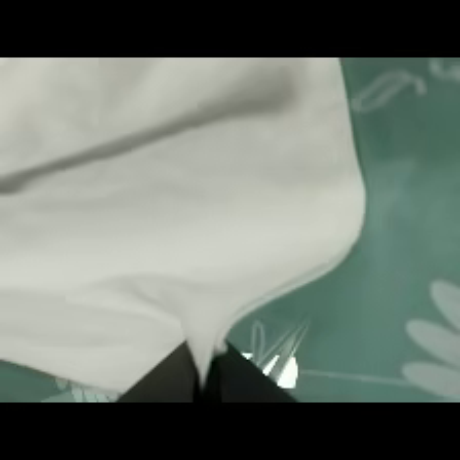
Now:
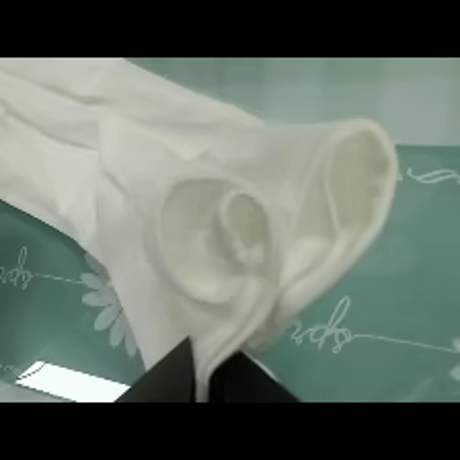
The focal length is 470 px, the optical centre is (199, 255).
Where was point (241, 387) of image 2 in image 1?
on the gripper
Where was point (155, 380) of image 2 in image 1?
on the gripper
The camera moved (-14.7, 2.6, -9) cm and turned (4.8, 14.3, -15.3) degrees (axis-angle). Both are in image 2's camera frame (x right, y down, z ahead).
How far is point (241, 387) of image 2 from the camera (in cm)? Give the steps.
In image 1: it moves with the camera, so can't triangulate
Depth by eye ~ 14.2 cm
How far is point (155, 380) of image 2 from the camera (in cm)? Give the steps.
In image 1: it moves with the camera, so can't triangulate
Depth by eye ~ 14.4 cm
